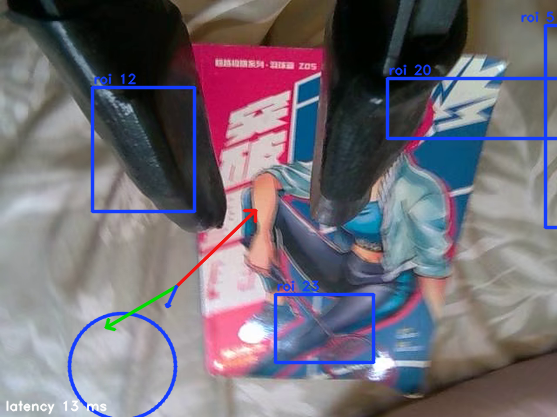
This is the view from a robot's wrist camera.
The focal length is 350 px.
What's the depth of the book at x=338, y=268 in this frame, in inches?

8.0

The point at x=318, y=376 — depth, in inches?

9.4

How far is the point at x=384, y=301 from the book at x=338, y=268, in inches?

1.5

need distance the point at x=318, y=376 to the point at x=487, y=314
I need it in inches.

4.8

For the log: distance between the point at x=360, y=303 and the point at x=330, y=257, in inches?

1.5

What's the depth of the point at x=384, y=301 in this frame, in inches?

8.3

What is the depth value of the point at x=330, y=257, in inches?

7.9

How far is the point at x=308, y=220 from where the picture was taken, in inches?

7.5

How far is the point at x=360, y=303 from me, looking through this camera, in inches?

8.4

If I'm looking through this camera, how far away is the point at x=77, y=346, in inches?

9.0

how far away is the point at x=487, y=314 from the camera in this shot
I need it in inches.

9.2

